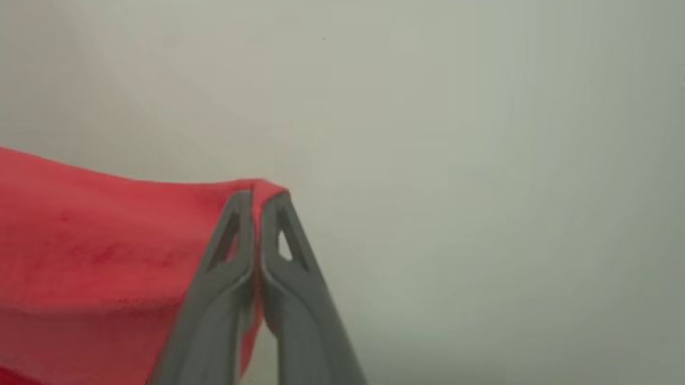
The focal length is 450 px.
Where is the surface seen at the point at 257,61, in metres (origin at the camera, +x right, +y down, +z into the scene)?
(-0.058, -0.090, 0.300)

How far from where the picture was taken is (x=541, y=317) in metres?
0.403

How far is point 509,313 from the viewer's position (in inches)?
15.73

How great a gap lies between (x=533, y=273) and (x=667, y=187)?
10.6cm

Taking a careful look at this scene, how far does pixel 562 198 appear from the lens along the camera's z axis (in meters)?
0.342

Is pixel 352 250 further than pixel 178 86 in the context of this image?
Yes

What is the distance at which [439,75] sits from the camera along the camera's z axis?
0.304 metres

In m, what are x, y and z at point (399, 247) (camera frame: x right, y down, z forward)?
(0.043, 0.043, 0.364)

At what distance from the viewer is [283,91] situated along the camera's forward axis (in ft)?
1.013

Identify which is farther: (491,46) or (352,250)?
(352,250)

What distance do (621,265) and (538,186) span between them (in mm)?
97

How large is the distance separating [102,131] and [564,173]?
0.341 metres

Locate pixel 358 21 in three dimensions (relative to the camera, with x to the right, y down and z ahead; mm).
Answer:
(9, -110, 289)

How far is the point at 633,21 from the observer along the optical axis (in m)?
0.288

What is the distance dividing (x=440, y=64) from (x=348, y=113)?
0.066 meters

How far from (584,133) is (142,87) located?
0.308m

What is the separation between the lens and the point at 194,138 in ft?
1.070

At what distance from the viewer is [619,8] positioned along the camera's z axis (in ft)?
0.936

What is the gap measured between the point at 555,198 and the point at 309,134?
7.14 inches

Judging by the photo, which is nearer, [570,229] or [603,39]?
[603,39]

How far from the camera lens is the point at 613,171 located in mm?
332
